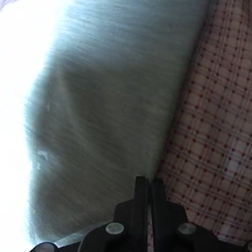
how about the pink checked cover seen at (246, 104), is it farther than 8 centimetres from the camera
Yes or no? Yes.
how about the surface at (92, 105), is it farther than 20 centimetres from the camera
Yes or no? No.
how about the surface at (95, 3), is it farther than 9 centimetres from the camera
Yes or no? Yes.
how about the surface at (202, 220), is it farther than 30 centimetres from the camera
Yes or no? No.
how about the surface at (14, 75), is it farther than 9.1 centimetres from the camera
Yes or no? Yes.
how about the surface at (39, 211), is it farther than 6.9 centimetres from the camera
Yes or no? Yes.
